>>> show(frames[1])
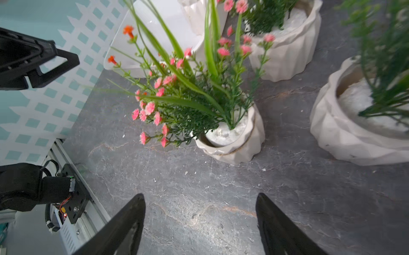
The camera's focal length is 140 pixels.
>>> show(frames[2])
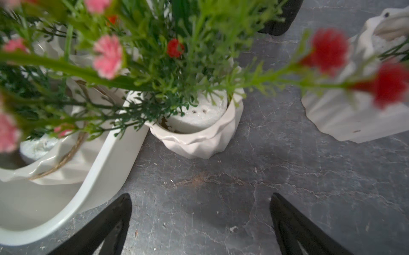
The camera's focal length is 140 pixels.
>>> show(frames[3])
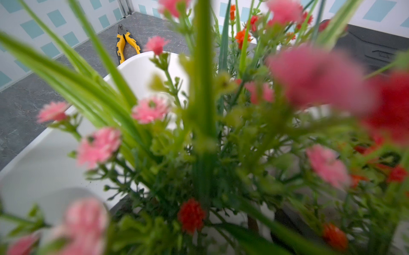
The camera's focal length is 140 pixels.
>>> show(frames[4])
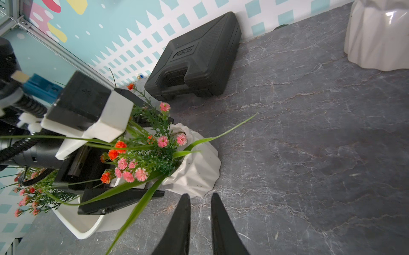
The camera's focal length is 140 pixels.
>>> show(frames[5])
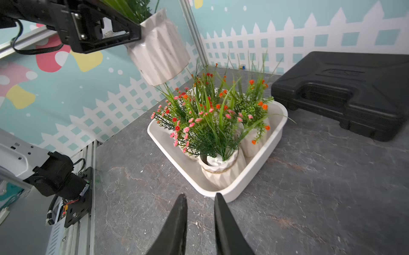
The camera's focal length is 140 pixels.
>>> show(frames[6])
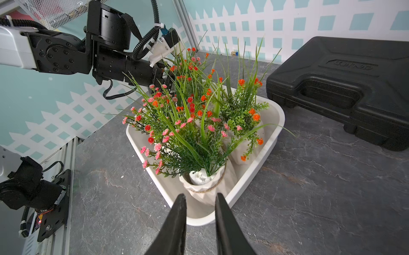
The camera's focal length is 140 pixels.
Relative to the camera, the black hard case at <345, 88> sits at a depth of 248 mm.
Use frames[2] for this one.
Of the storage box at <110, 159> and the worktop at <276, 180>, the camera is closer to the storage box.
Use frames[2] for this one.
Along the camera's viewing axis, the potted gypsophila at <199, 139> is 99 mm out.
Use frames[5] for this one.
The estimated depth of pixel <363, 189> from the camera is 224 mm.
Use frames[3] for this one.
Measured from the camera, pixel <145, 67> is 226 mm away.
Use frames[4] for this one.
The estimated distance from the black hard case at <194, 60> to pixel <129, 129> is 230 mm.
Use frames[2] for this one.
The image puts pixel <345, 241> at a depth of 131 mm.
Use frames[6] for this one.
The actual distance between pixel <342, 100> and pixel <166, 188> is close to 344 mm.
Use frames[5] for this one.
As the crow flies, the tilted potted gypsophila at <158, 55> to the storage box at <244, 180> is 233 mm.
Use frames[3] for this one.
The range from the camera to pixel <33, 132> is 227 mm.
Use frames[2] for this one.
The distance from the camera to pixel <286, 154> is 161 mm.
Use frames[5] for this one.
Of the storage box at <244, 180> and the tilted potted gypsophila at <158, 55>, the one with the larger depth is the storage box.
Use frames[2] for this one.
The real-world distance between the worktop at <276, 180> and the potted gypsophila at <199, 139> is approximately 110 mm.
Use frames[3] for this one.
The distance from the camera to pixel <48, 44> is 375 mm.
